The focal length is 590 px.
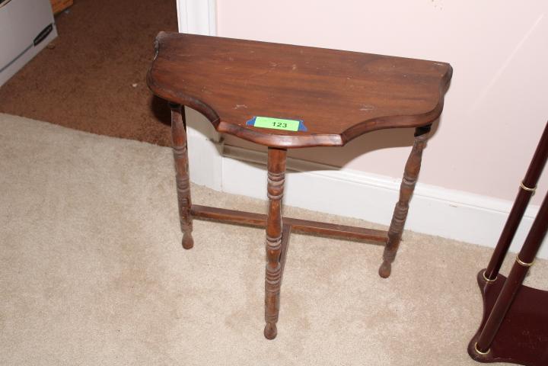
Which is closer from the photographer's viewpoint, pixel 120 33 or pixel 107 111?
pixel 107 111

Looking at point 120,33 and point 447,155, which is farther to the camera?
point 120,33

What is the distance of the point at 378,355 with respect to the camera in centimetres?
160

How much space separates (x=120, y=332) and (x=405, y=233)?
0.93 meters

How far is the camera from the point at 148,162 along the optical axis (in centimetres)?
214

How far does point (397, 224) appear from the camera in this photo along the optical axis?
1.66m

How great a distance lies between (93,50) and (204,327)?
5.17ft

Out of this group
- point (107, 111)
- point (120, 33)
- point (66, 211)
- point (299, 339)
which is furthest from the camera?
point (120, 33)

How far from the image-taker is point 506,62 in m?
1.54

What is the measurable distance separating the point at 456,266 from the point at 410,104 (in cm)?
74

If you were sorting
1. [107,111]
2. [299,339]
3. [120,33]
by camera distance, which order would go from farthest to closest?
[120,33], [107,111], [299,339]

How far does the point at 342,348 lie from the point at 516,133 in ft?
2.51

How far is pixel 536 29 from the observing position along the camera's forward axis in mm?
1465

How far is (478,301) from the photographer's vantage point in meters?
1.75

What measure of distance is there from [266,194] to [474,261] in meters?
0.70

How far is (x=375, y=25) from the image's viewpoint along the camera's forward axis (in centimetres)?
157

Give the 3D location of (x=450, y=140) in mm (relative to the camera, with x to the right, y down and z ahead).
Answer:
(512, -122, 1720)

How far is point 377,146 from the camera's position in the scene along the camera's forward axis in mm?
1793

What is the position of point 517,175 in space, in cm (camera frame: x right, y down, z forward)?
(71, -2, 174)

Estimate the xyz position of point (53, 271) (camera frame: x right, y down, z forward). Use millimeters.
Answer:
(-659, 265, 1778)

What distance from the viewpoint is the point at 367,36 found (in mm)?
1603

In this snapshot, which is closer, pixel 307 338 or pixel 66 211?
pixel 307 338

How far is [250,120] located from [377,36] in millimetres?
546
